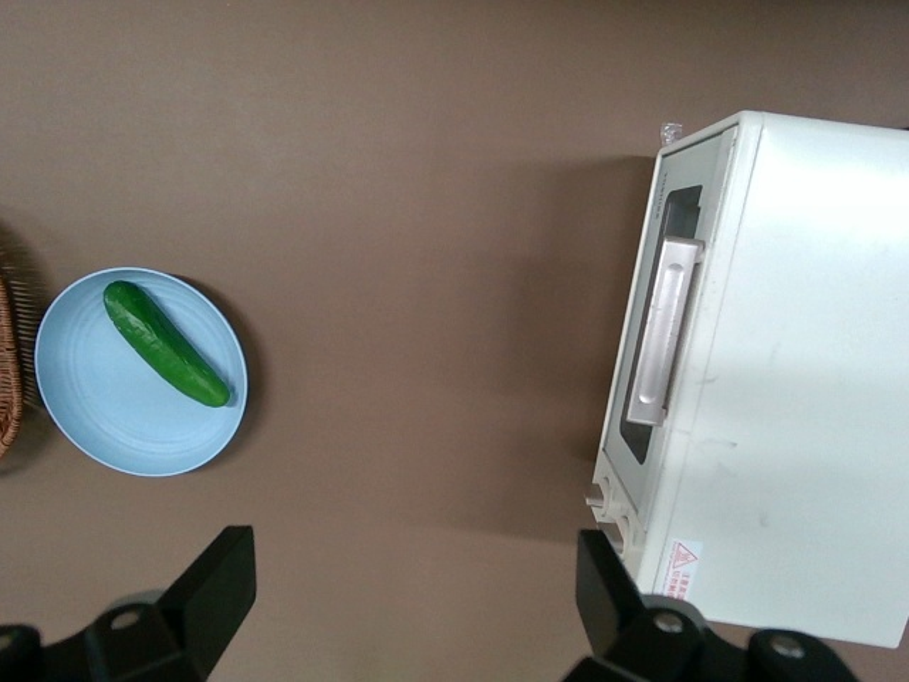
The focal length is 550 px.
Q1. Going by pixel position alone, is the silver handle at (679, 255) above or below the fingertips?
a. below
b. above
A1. b

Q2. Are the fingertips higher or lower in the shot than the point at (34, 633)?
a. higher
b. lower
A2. a

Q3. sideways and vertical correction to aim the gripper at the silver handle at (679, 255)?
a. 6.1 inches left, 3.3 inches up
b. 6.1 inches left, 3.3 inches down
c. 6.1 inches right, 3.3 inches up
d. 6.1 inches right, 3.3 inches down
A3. c

